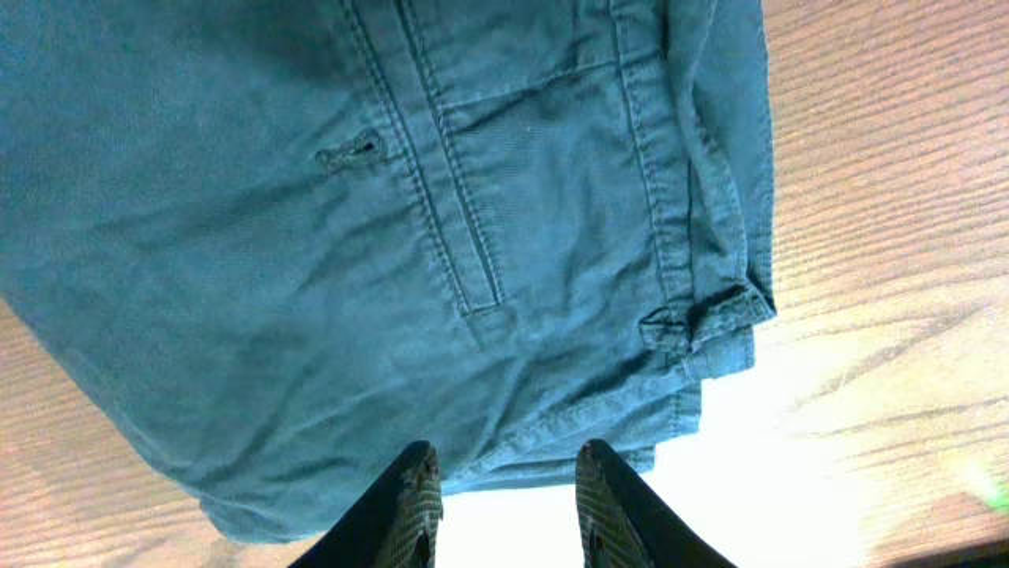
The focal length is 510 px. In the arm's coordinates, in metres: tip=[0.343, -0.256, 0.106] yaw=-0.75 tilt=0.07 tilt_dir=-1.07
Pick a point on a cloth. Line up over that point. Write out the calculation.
Cloth: at (387, 218)
Going straight down, the gripper lands at: (487, 236)
Offset right in the image ≈ -0.038 m
Offset up in the image ≈ 0.007 m
Image right, in the arm's axes = (cos(yaw), sin(yaw)) = (cos(-0.75), sin(-0.75)) = (0.732, -0.682)
Image up, in the arm's axes = (-sin(yaw), cos(yaw)) = (0.682, 0.732)
Move = offset right × image right + offset up × image up = -0.038 × (0.732, -0.682) + 0.007 × (0.682, 0.732) = (-0.023, 0.031) m
Target = tip + move = (0.343, -0.256) + (-0.023, 0.031) = (0.320, -0.225) m
Distance to move = √((-0.023)² + 0.031²) = 0.039 m
Lined up to begin with (within 0.02 m)? 0.039 ≥ 0.02, so no
